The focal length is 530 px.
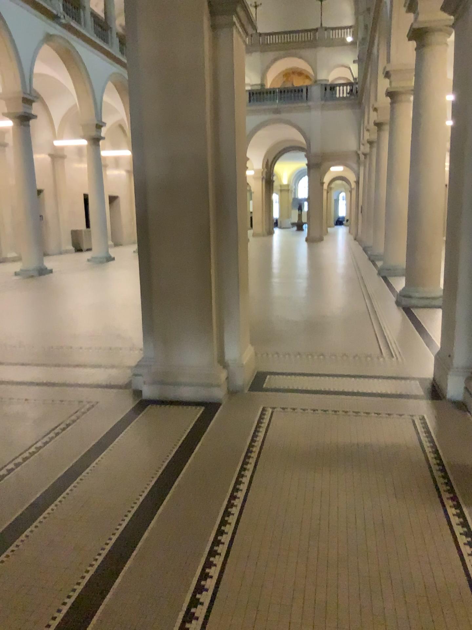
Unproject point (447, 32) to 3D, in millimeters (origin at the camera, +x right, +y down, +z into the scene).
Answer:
(1801, -2338, 4453)

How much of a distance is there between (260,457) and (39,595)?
154 cm

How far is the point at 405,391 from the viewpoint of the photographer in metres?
4.38

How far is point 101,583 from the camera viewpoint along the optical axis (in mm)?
2191

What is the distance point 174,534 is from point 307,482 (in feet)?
2.76

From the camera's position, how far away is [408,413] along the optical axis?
397cm

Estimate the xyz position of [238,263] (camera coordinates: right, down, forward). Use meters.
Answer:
(0.03, -0.39, 4.61)

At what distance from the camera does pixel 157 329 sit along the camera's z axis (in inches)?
174

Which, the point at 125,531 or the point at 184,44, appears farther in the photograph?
the point at 184,44

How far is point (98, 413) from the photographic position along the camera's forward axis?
4.10 metres

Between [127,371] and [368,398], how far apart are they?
2.18 meters

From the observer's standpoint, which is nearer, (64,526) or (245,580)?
(245,580)

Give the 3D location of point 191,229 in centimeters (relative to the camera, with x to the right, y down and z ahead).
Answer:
(-35, -64, 423)

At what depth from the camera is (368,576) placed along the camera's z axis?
220 cm

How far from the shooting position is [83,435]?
3.69 meters

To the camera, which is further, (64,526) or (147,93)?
(147,93)

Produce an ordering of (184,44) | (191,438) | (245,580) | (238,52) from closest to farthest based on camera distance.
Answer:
(245,580), (191,438), (184,44), (238,52)

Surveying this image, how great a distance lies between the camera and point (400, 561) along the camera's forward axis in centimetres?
229

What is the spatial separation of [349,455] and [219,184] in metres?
2.32

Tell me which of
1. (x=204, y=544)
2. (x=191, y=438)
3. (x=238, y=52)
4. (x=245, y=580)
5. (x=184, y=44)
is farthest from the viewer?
(x=238, y=52)

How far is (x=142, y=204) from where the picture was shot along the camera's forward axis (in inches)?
168

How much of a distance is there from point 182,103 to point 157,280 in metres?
1.41

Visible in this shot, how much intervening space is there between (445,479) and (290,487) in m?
0.87
